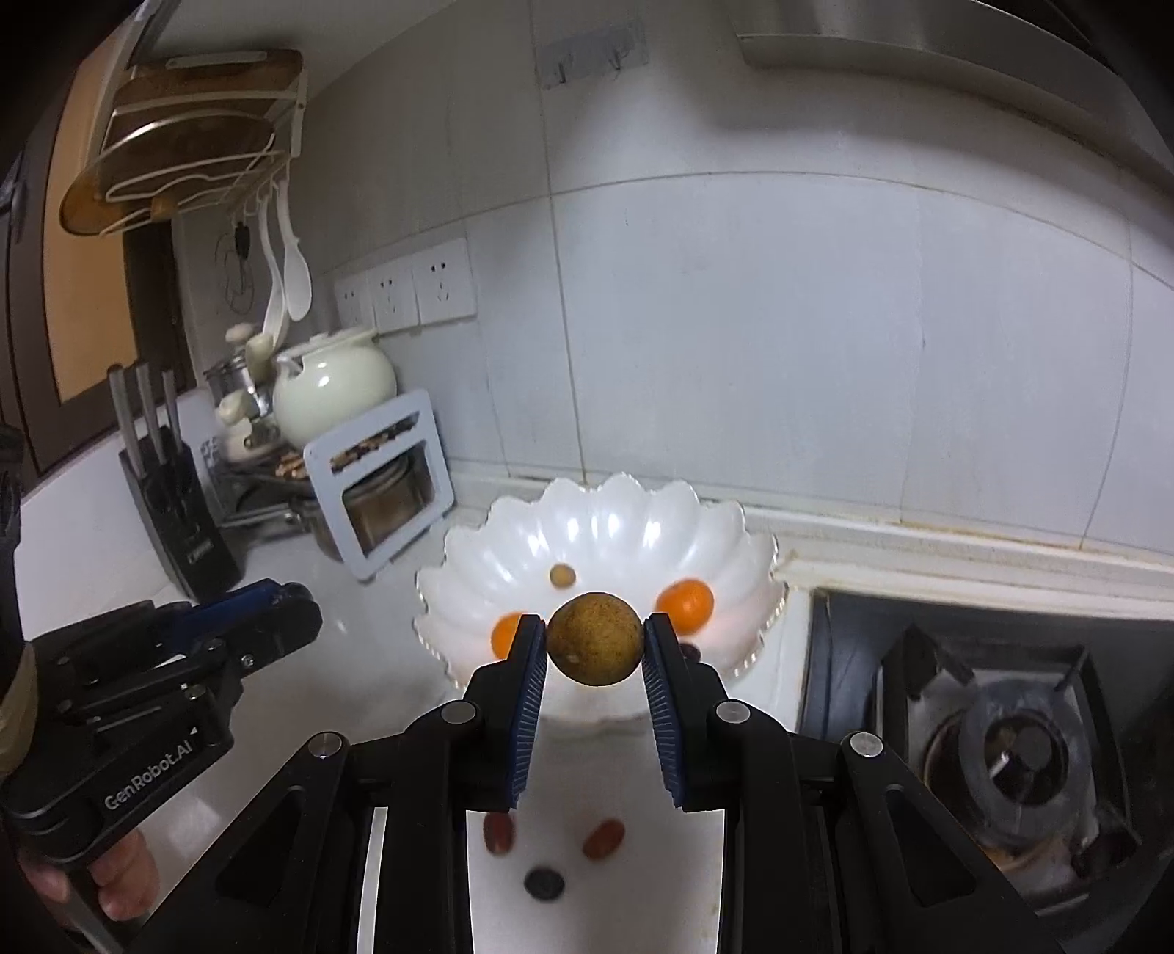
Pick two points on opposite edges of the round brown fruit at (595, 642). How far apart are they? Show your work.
Physical size ~ 2.5 cm
Endpoints: (595, 592), (595, 685)
Size in pixels = 685 - 592 = 93 px
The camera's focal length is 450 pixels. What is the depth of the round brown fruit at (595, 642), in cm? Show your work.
Distance from the camera = focal length * physical size / size in pixels = 450 * 2.5 / 93 = 12.1 cm
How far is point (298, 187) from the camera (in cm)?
45.3
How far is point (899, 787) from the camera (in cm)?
4.8
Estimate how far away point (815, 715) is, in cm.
26.3
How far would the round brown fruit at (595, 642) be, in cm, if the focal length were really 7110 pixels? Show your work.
Distance from the camera = focal length * physical size / size in pixels = 7110 * 2.5 / 93 = 191.1 cm
